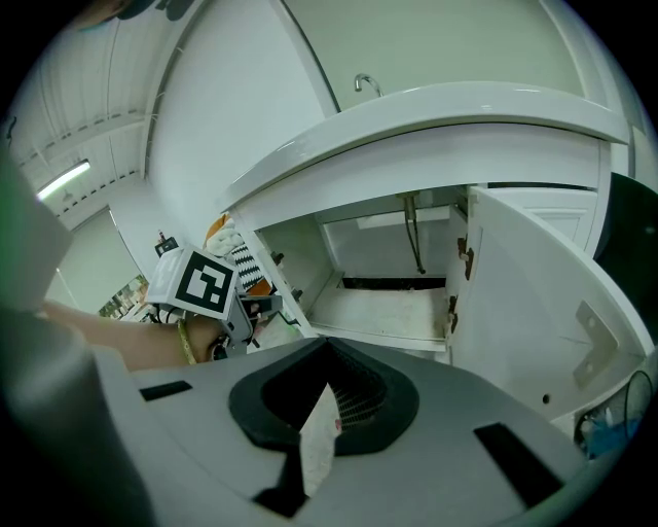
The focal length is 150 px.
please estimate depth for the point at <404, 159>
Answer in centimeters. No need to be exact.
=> approx. 20 cm
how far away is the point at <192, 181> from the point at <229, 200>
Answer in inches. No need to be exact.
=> approx. 65 in
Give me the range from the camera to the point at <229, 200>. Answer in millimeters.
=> approx. 365 mm
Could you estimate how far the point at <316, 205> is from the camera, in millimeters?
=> approx. 317 mm
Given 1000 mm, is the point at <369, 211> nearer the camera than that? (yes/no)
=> yes
